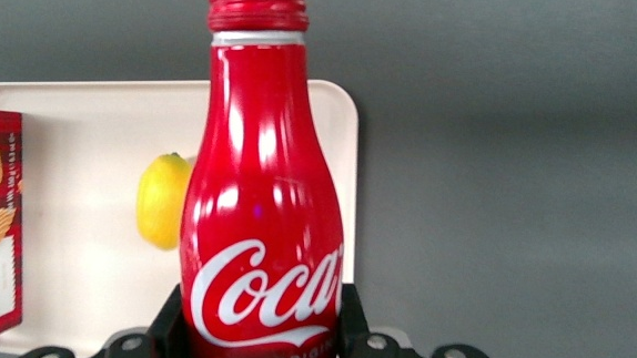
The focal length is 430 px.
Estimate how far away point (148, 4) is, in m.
0.401
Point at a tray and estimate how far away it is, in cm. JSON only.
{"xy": [95, 282], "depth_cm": 40.7}
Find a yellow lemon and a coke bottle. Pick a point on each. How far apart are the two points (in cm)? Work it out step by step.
Yellow lemon: pixel (164, 179), depth: about 34.9 cm
Coke bottle: pixel (261, 226), depth: about 11.0 cm
Difference across the image: about 9.3 cm
Depth difference = 34.9 - 11.0 = 23.9 cm
Total distance = sqrt(difference across the image^2 + depth difference^2) = sqrt(9.3^2 + 23.9^2) = 25.6 cm
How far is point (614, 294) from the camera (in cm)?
33.1
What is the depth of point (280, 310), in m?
0.114
